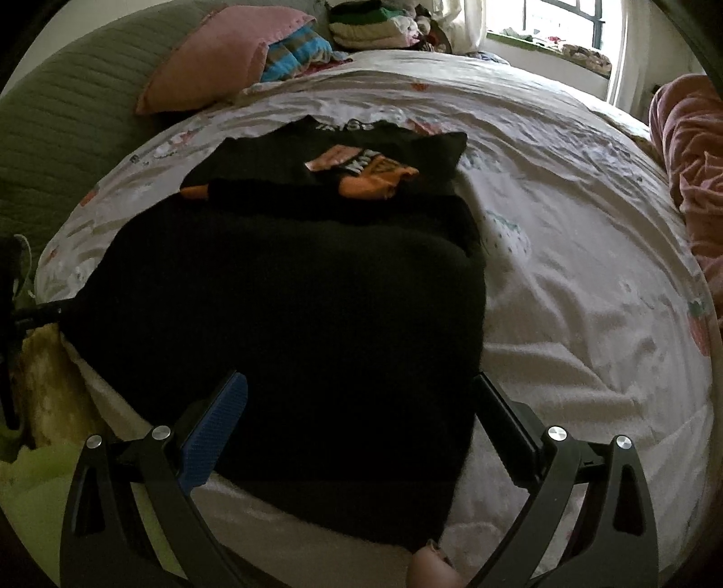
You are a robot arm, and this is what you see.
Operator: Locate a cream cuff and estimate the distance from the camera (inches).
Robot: I can't see the cream cuff here.
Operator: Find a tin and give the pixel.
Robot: I can't tell, because I don't see any tin.
